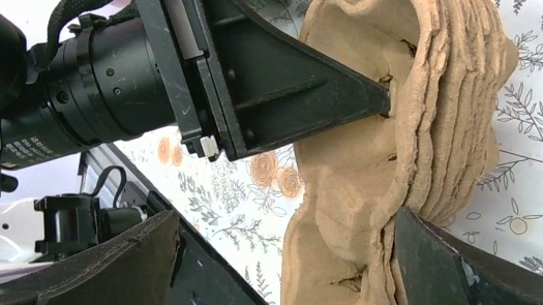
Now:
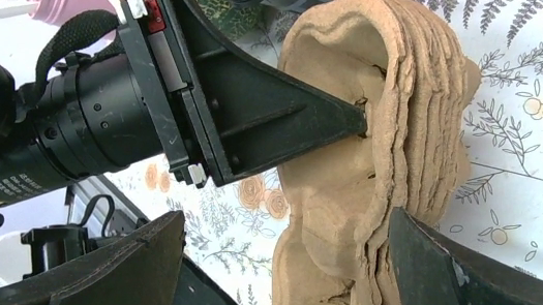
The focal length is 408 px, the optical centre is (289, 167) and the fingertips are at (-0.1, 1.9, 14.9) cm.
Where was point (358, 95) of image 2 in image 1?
[383, 72]
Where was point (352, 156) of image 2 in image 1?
[372, 136]
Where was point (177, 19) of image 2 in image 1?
out of view
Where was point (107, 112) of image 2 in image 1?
[119, 77]
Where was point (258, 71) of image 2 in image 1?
[278, 42]
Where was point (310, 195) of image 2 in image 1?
[326, 175]
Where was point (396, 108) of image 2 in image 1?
[425, 86]
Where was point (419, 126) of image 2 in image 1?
[449, 107]
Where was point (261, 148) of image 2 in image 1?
[277, 123]
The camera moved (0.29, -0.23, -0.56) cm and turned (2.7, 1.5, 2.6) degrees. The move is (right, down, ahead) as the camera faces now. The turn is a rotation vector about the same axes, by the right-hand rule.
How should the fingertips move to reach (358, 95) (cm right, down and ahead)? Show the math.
Match in image 1: (383, 72)
Lens distortion: small
Corrected for the turn = (383, 72) rotated by (-2.7, -1.5, -2.6) degrees = (367, 89)
Disparity in x = 367 - 358 = 9 px, too small to triangulate
Estimated depth: about 22.0 cm
Right of the camera = (x - centre x) * depth / focal length = (358 - 289) * 22.0 / 408 = 3.7 cm
Down from the camera = (y - centre y) * depth / focal length = (95 - 167) * 22.0 / 408 = -3.9 cm
Offset = (right, down, depth) - fingertips = (3.7, -3.9, 22.0) - (-0.1, 1.9, 14.9) = (3.8, -5.8, 7.1) cm
Would the fingertips close on that exact spot? no
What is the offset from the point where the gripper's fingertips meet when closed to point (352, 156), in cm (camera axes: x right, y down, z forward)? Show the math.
Match in image 1: (372, 136)
Lens distortion: small
Corrected for the turn = (372, 136) rotated by (-2.7, -1.5, -2.6) degrees = (360, 152)
Disparity in x = 360 - 352 = 8 px, too small to triangulate
Estimated depth: about 22.3 cm
Right of the camera = (x - centre x) * depth / focal length = (352 - 289) * 22.3 / 408 = 3.4 cm
Down from the camera = (y - centre y) * depth / focal length = (156 - 167) * 22.3 / 408 = -0.6 cm
Offset = (right, down, depth) - fingertips = (3.4, -0.6, 22.3) - (-0.1, 1.9, 14.9) = (3.5, -2.5, 7.4) cm
Would the fingertips close on that exact spot? no
